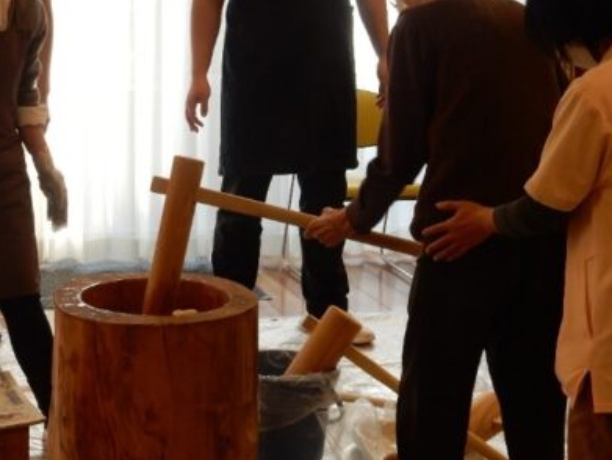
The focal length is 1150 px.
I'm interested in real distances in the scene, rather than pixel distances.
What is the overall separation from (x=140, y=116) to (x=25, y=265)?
210cm

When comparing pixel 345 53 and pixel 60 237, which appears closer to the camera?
pixel 345 53

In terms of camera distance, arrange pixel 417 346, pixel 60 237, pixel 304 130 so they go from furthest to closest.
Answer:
pixel 60 237 > pixel 304 130 > pixel 417 346

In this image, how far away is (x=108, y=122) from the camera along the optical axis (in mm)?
4263

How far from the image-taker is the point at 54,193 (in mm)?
2396

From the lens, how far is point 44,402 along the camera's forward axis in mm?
2404

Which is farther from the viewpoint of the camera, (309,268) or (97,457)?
(309,268)

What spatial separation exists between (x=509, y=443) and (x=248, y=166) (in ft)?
4.30

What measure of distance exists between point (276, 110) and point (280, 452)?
3.22 feet

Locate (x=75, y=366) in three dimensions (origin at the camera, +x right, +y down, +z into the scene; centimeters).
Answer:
(-39, 23, 198)

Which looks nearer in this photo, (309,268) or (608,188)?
(608,188)

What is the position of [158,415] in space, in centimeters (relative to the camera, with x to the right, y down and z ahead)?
(-25, 31, 196)

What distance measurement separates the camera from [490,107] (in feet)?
5.61

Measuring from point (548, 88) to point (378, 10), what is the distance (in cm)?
147

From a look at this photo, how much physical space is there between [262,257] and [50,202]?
211cm

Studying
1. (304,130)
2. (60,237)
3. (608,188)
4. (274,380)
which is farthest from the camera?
(60,237)

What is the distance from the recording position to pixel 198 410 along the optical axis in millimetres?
1982

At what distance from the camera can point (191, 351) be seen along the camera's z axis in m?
1.94

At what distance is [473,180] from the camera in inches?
68.7

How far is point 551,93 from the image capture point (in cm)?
176

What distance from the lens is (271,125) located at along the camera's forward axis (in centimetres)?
300

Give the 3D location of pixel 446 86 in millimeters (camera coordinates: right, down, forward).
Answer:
(213, -216, 1726)

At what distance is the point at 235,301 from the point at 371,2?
1344 millimetres
